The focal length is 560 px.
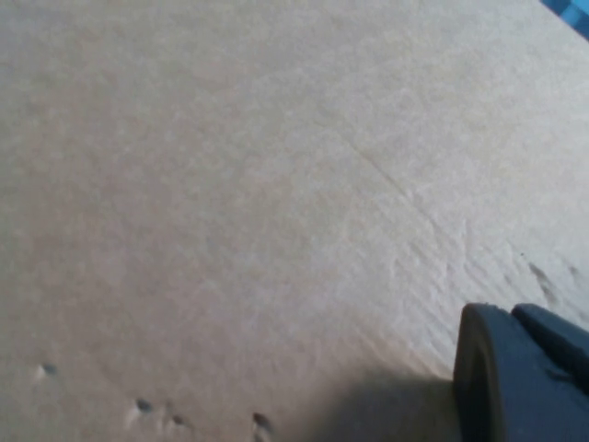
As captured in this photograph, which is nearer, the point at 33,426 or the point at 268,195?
the point at 33,426

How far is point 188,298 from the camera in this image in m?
0.11

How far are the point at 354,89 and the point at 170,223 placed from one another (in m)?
0.08

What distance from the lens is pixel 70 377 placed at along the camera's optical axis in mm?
94

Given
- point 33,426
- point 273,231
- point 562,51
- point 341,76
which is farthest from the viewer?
point 562,51

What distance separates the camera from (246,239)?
0.399 feet

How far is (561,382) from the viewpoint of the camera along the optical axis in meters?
0.09

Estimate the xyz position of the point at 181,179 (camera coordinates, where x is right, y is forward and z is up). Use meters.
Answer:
(-0.024, 0.125, 0.011)

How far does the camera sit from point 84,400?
0.304 ft

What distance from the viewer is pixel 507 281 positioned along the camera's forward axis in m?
0.14

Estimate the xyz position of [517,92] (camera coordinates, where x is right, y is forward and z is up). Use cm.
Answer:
(8.0, 19.7, 4.8)

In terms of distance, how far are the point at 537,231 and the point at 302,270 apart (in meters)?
0.08

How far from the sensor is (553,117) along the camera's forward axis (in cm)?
19.6

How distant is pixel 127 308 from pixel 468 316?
6.6cm

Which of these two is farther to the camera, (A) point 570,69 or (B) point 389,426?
(A) point 570,69

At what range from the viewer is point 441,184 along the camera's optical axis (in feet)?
0.51

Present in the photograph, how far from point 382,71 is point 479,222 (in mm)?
58

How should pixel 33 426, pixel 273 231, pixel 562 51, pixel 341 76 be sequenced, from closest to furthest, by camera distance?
1. pixel 33 426
2. pixel 273 231
3. pixel 341 76
4. pixel 562 51

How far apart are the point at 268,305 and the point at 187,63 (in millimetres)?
71

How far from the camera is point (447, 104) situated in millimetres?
178

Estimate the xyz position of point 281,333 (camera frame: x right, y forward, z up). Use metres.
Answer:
(-0.001, 0.112, -0.021)

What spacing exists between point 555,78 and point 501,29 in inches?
1.13

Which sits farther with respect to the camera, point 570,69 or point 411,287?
point 570,69
